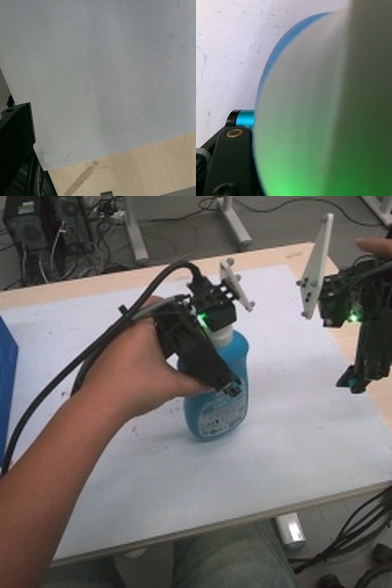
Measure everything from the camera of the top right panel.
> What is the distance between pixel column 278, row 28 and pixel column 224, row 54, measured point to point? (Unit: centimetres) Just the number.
8.3
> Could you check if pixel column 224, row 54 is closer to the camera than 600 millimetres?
yes
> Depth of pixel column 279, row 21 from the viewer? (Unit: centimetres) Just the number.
25.6
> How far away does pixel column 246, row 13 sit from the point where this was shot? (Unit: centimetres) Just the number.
26.3
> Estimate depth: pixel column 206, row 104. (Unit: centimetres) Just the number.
24.3
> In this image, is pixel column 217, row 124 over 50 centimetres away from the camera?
no
